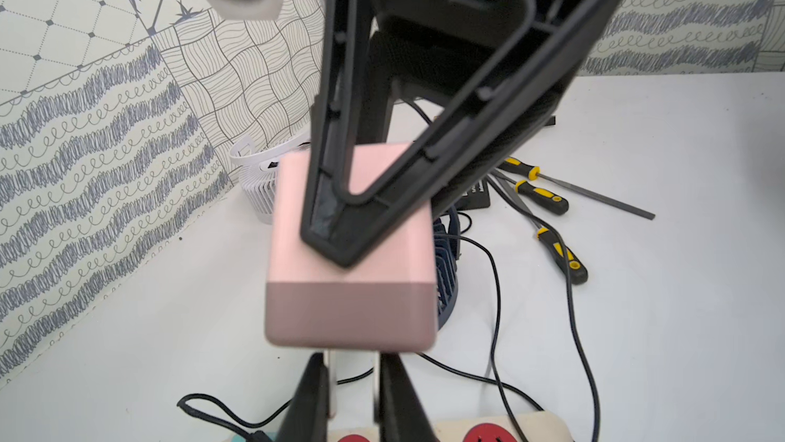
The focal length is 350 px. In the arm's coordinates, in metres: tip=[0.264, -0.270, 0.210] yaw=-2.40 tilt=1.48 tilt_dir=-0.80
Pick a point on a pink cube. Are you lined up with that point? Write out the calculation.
Pink cube: pixel (348, 311)
Where the gripper would land, going straight down: (355, 371)
Gap right in the picture ≈ 0.009 m
Gap up in the picture ≈ -0.004 m
Picture right, in the arm's axes = (cos(yaw), sin(yaw)) = (cos(-2.40), sin(-2.40)) = (-0.737, -0.675)
Picture up, in the arm's axes = (-sin(yaw), cos(yaw)) = (0.675, -0.737)
Move = gap right * picture right + gap up * picture up = 0.009 * (-0.737, -0.675) + (-0.004) * (0.675, -0.737) = (-0.009, -0.003) m
Target = tip + move = (0.264, -0.270) + (-0.009, -0.003) = (0.255, -0.273) m
Distance to move = sqrt((-0.009)^2 + (-0.003)^2) = 0.009 m
Lined up (within 0.02 m)? 0.009 < 0.02, so yes
